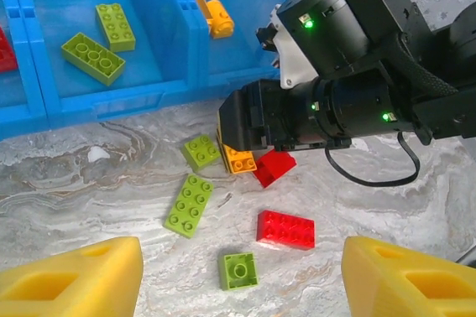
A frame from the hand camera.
Should I tell a person facing the camera to turn to their left from the small red plastic brick seen at column 285, row 229 to find the studs-up lime brick seen at column 111, row 17?
a) no
b) yes
a

With image x growing to the right, if the target is the studs-up lime brick seen at column 111, row 17 and the gripper is at the small red plastic brick seen at column 285, row 229, is the error (target x minus gripper x) negative or positive?
a) positive
b) negative
b

Trimming the picture strip by strip from its top, does the small red plastic brick seen at column 285, row 229 survive longer than the studs-up lime brick seen at column 111, row 17?
a) no
b) yes
b

With image rows numbered from the top starting at zero, is the row number of the studs-up lime brick seen at column 111, row 17 smaller than that of the small red plastic brick seen at column 285, row 229?
a) yes
b) no
a

